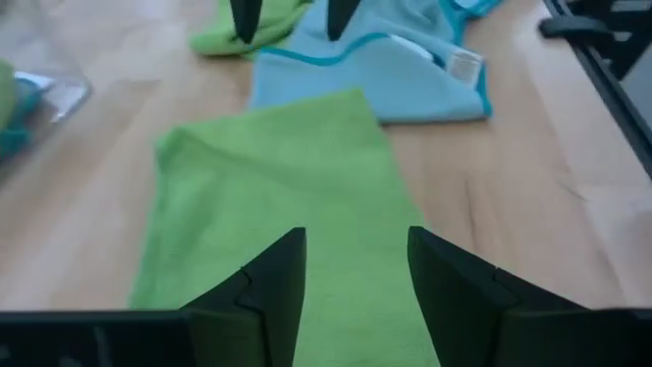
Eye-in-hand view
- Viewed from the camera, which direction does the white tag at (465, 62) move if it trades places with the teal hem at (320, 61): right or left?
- Left.
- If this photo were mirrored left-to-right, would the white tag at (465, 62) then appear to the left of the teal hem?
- Yes.
